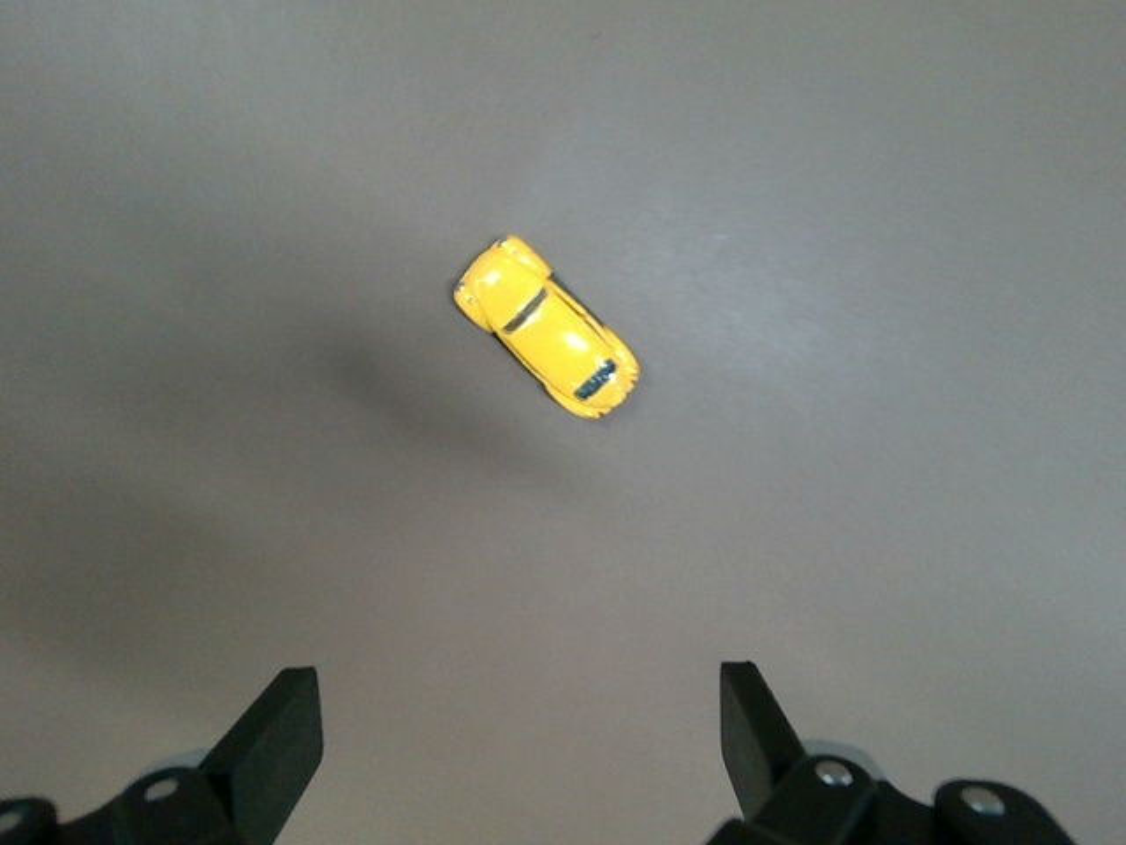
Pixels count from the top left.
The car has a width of 4.1 cm.
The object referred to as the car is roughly 10.1 cm long.
